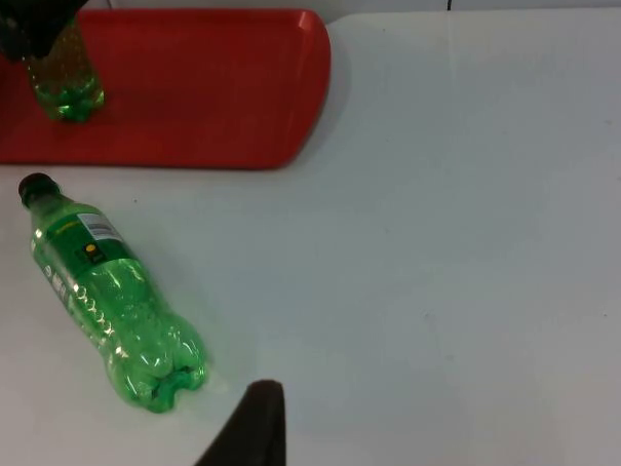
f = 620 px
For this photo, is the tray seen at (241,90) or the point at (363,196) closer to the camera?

point at (363,196)

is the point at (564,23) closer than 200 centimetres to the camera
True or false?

true

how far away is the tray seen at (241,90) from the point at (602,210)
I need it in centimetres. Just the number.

36.1

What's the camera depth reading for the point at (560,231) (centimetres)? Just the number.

50.3

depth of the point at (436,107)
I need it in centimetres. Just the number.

61.8

